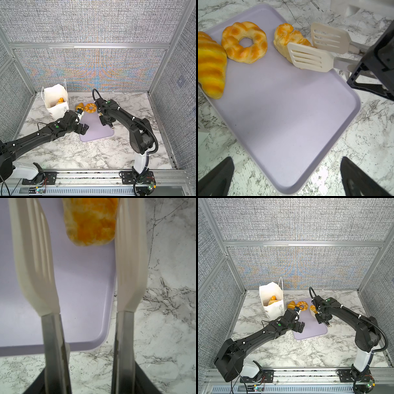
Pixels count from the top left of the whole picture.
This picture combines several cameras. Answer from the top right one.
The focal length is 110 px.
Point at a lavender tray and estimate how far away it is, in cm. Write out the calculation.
Pixel: (293, 118)
Opposite edges: (206, 29), (327, 153)
Size in pixels = √((327 − 206)² + (153 − 29)²) = 173 px
Physical size ≈ 38.4 cm
Depth = focal length × physical size ÷ size in pixels = 110 × 38.4 ÷ 173 = 24.4 cm
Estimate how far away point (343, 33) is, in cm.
18.8
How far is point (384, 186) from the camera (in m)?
0.23
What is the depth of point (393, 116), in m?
0.28
